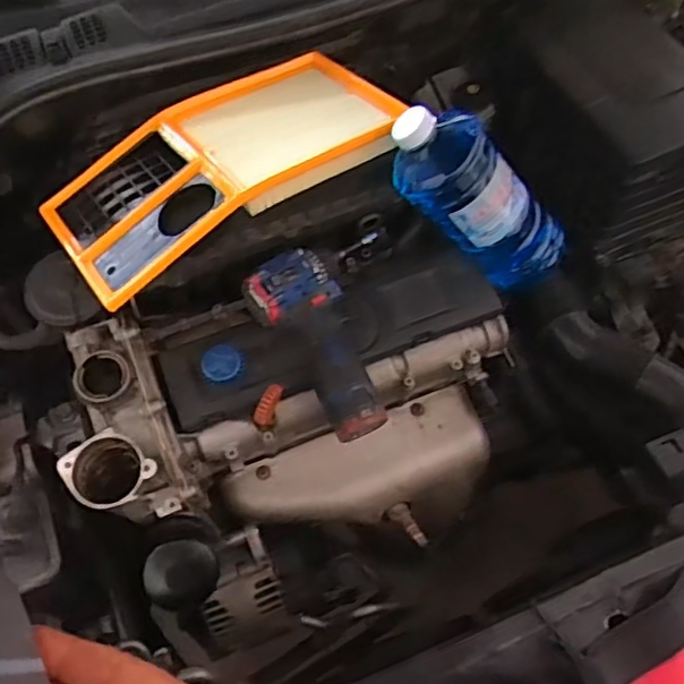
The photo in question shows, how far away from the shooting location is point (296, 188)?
66.9 cm

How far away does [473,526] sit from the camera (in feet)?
4.456

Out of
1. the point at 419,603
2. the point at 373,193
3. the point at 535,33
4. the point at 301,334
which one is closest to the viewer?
the point at 301,334

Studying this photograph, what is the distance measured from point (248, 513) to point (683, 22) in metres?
0.845

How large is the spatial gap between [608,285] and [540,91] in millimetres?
281

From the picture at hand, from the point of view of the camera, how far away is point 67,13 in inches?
30.05

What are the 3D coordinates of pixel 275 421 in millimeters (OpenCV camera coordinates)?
(-70, 84, 704)

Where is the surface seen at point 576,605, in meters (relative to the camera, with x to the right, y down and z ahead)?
(0.205, 0.230, 0.581)

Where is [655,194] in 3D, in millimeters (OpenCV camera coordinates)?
(378, -178, 804)

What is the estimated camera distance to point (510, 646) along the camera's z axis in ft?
1.833

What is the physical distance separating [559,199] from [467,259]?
254 mm

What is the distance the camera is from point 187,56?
2.493ft

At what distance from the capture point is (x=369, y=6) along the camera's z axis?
796 millimetres

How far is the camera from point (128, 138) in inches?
28.54

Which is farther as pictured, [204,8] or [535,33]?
[535,33]

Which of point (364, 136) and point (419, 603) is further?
point (419, 603)

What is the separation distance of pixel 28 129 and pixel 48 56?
0.323 feet

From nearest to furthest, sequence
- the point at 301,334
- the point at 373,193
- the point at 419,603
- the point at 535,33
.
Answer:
1. the point at 301,334
2. the point at 373,193
3. the point at 535,33
4. the point at 419,603

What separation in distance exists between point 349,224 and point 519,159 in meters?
0.346

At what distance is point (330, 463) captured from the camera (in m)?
0.786

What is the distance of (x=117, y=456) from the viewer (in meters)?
0.689

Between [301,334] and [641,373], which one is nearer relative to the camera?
[301,334]

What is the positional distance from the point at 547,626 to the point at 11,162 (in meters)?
0.802
